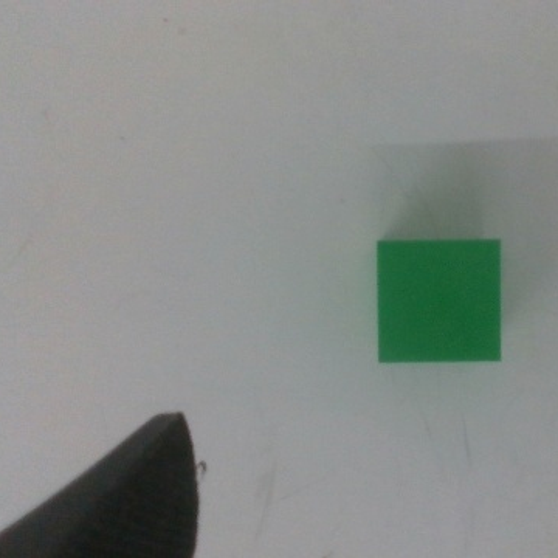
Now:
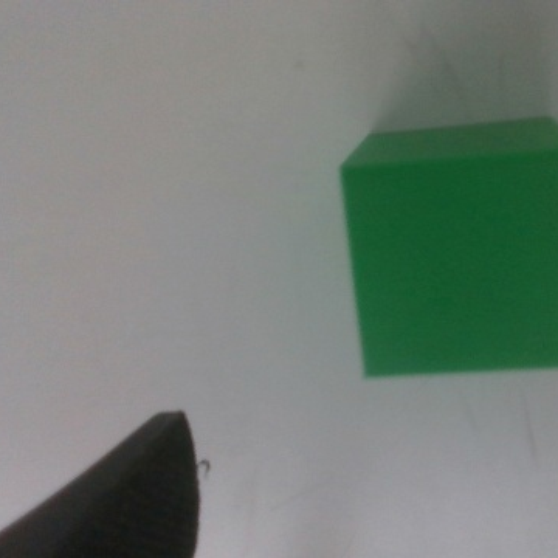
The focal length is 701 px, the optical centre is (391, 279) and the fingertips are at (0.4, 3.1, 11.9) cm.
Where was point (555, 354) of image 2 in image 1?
[488, 352]
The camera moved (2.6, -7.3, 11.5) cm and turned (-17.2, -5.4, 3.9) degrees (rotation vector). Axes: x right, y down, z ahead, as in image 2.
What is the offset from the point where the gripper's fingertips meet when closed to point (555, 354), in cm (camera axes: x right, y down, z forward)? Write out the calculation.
Same point in image 1: (488, 352)
Lens distortion: small
With the camera's turn undone = (488, 352) rotated by (17.2, 5.4, -3.9) degrees = (557, 129)
Shift in y = 129 − 354 = -225 px
Pixels from centre = 129 − 279 = -150 px
Depth = (focal length × move down − pixels from centre × move ahead) / shift = (701 × (-7.3) − (-150) × 11.5) / (-225) = (-5117.3 − (-1725)) / (-225) = -3392.3 / (-225) = 15.1 cm
Right of the camera = (x − centre x) × depth / focal length = (555 − 391) × 15.1 / 701 = 3.5 cm
Down from the camera = (y − centre y) × depth / focal length = (354 − 279) × 15.1 / 701 = 1.6 cm
Offset = (right, down, depth) − fingertips = (3.5, 1.6, 15.1) − (0.4, 3.1, 11.9) = (3.1, -1.5, 3.2) cm
Would the fingertips close on that exact spot? no
